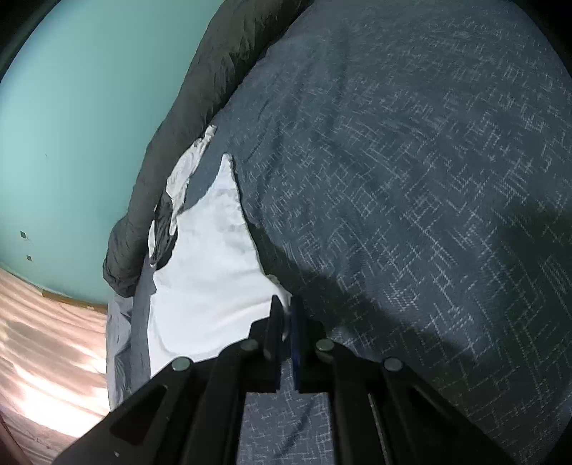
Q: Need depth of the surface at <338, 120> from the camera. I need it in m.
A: 0.185 m
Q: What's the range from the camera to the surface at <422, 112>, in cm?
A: 11.6 cm
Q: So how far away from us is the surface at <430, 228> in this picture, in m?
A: 0.102 m
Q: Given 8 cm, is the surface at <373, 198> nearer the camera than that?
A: no
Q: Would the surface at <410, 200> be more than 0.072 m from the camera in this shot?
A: yes
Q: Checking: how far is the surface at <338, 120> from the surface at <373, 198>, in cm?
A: 10.1 cm
